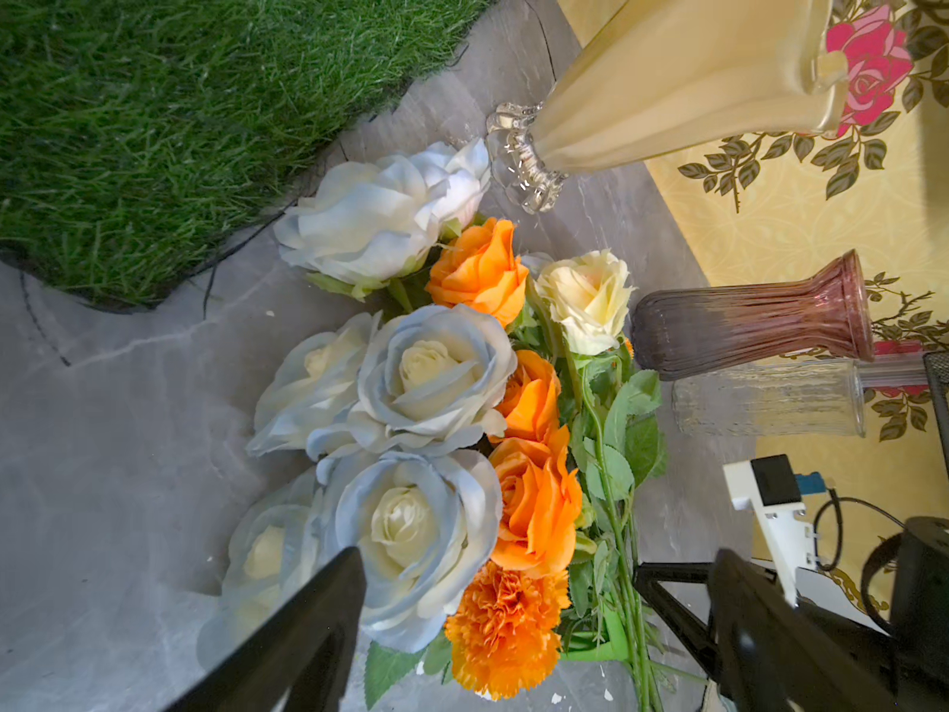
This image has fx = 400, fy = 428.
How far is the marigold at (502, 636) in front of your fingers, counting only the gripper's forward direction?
60 millimeters.
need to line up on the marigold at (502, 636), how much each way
Left by 15 millimeters / down by 135 millimeters.
